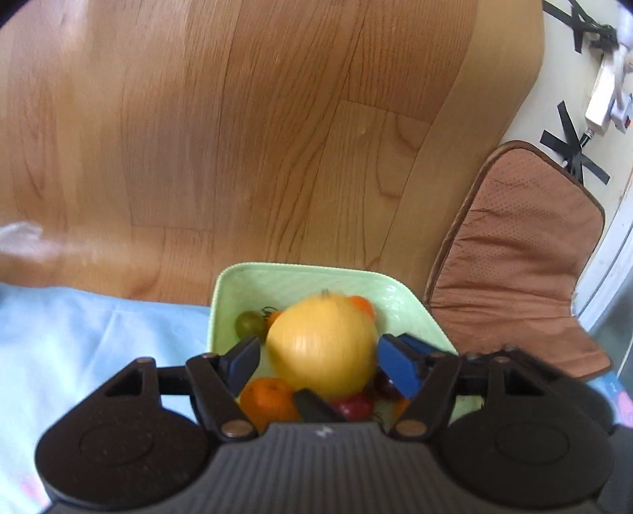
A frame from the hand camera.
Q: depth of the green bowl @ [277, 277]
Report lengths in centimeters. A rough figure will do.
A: 25 centimeters
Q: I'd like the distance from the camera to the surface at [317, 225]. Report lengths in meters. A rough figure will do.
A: 0.28 meters
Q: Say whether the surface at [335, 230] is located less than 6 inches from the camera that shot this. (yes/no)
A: no
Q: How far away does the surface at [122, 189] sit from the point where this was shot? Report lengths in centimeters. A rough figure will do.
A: 22 centimeters
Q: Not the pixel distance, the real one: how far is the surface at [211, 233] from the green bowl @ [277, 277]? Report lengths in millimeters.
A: 81 millimeters
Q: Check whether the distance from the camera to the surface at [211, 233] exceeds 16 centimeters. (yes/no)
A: yes
